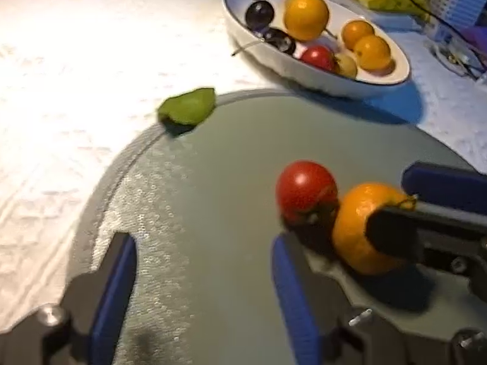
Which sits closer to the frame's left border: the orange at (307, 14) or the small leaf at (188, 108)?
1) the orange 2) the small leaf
2
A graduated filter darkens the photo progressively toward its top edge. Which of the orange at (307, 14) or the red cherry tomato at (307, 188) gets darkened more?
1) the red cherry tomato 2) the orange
2
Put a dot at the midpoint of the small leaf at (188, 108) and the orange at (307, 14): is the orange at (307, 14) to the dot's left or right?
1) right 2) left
1
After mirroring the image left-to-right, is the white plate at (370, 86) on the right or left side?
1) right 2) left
2
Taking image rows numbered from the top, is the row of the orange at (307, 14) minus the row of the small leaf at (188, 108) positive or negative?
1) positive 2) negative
2
